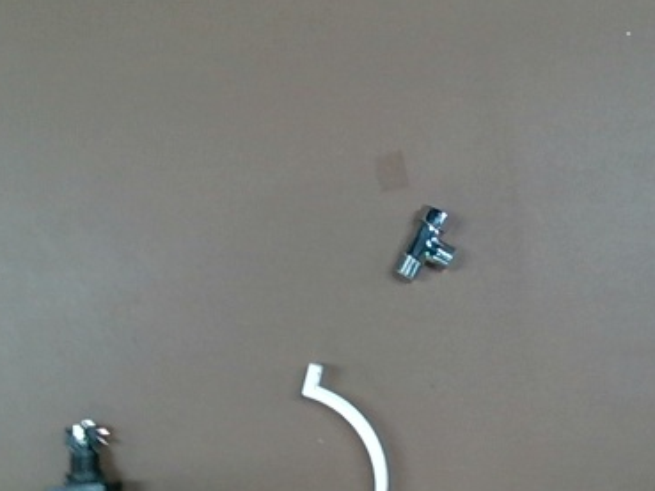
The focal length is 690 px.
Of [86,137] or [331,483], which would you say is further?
[86,137]

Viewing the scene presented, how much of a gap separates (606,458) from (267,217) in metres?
0.329

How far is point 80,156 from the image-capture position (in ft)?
1.945

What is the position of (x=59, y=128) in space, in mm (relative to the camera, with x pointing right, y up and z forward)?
(-224, 97, 598)

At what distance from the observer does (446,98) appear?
558 millimetres

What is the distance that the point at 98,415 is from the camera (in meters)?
0.568

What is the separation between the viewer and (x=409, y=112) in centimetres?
56.1

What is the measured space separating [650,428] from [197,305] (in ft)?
1.219

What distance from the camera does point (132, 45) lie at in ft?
1.959

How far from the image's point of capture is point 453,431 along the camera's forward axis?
1.734 feet

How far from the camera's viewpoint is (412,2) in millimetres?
570

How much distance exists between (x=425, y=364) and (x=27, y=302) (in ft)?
1.104

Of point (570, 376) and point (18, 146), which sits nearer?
point (570, 376)

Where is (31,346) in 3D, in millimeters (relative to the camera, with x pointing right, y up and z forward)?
(-249, -86, 581)

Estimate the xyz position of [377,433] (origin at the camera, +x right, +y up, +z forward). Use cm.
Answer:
(4.0, -15.0, 53.6)

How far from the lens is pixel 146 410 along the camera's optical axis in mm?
563

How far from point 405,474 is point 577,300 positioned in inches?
7.58

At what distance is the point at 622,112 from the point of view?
539 mm

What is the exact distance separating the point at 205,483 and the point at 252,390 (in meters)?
0.086

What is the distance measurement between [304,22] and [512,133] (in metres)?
0.191
